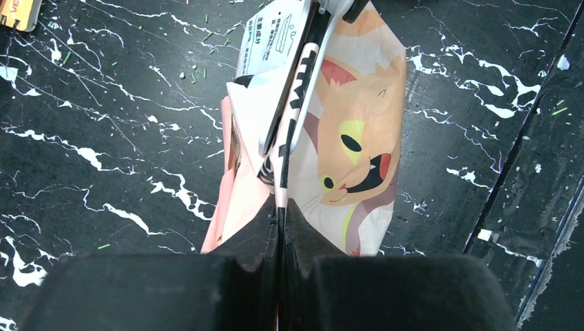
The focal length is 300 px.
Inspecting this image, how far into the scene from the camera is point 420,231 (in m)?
0.27

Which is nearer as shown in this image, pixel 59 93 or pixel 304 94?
pixel 304 94

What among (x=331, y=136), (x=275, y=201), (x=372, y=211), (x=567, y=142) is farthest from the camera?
(x=567, y=142)

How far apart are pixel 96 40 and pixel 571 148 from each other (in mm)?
439

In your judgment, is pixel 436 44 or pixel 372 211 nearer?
pixel 372 211

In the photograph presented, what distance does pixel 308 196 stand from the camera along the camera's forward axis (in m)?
0.15

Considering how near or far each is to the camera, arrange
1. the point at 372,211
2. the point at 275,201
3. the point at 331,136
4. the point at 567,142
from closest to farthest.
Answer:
the point at 275,201
the point at 331,136
the point at 372,211
the point at 567,142

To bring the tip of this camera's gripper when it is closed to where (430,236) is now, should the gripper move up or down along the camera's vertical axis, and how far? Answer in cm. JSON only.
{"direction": "down", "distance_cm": 4.3}

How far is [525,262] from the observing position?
26.4 centimetres

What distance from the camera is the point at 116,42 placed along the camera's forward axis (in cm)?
27.1

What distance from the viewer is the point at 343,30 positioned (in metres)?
0.15

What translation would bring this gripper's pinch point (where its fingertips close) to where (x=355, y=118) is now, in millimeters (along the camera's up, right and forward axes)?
(44, 38, 6)

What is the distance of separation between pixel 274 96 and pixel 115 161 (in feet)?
0.67

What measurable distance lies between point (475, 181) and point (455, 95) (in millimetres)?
78

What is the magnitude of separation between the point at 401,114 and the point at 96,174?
26.5 cm

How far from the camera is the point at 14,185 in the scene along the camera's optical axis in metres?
0.28

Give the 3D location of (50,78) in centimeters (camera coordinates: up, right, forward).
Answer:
(8.4, -21.9, 27.3)

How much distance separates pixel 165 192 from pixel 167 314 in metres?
0.26

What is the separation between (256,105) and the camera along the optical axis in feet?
0.45

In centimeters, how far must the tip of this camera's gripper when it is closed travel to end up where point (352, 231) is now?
4.6

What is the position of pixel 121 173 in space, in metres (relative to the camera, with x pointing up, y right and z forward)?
(-0.005, -0.152, 0.272)

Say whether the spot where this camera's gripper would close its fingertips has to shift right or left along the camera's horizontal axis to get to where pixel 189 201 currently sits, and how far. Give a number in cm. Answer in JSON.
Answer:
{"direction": "left", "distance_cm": 8.6}

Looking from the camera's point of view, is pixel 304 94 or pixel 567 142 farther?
pixel 567 142

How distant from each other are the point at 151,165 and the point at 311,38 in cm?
20.1

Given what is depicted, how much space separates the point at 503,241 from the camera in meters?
0.26

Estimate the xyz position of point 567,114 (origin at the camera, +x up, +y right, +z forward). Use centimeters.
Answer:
(4.8, 24.9, 26.1)

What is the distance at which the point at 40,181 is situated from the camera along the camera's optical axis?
0.901 feet
